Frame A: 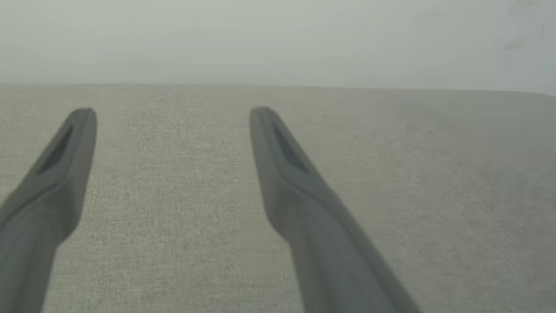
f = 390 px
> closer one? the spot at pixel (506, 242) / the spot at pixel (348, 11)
spot at pixel (506, 242)
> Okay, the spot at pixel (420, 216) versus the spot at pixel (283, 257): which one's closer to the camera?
spot at pixel (283, 257)
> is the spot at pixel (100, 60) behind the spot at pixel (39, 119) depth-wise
yes
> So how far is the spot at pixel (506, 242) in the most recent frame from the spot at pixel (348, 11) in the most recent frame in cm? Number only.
43.9
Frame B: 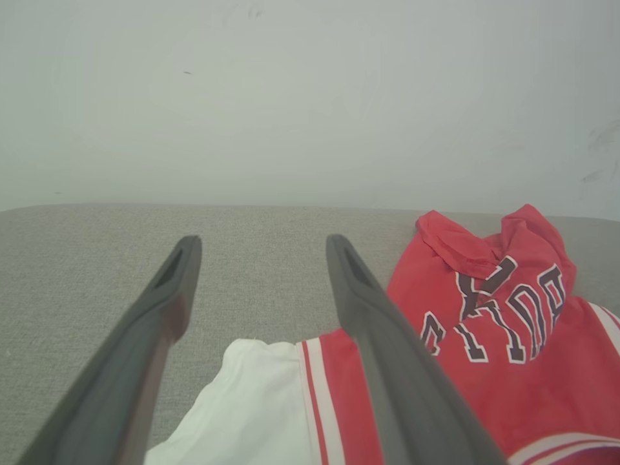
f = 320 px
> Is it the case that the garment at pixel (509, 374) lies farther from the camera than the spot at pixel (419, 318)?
no
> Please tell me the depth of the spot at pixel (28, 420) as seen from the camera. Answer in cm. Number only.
17.6
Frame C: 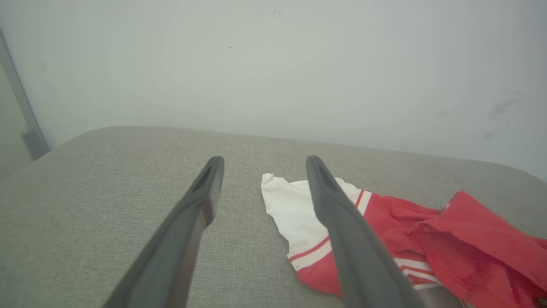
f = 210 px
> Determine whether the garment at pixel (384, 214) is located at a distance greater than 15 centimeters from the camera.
yes
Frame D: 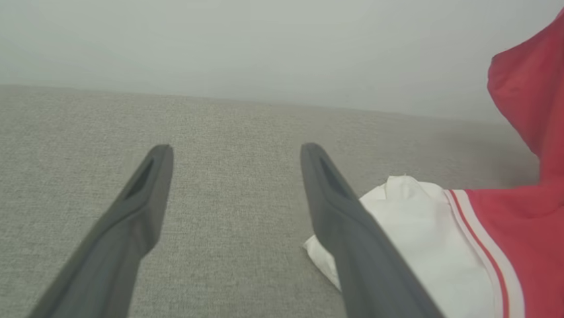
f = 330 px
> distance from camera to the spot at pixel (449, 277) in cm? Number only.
22.0
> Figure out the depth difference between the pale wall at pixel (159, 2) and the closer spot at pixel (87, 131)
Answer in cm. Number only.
16.5
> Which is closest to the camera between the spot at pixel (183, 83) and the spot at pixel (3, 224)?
spot at pixel (3, 224)
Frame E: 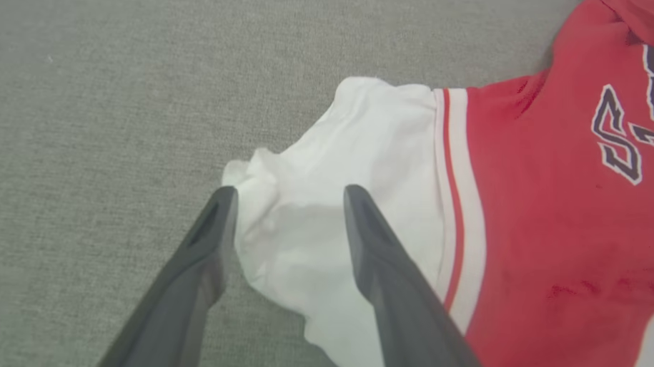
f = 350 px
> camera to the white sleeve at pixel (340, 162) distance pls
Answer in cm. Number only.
16.3
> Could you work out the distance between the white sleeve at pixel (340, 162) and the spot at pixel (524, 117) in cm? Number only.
11.1
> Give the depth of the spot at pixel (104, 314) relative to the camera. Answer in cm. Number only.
13.1
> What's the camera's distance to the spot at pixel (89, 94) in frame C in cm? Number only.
58.2
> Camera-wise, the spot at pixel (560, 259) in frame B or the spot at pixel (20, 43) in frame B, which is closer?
spot at pixel (560, 259) in frame B
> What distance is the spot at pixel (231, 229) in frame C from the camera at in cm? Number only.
23.8
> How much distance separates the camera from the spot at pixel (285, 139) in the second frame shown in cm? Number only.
57.3
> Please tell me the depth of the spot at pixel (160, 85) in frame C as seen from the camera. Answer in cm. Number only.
56.9
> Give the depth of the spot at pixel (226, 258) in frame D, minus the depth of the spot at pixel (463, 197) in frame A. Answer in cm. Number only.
-16.6
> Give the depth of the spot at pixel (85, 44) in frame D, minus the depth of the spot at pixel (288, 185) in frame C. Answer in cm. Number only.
16.0
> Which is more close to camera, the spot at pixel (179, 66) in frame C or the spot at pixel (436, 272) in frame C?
spot at pixel (436, 272) in frame C
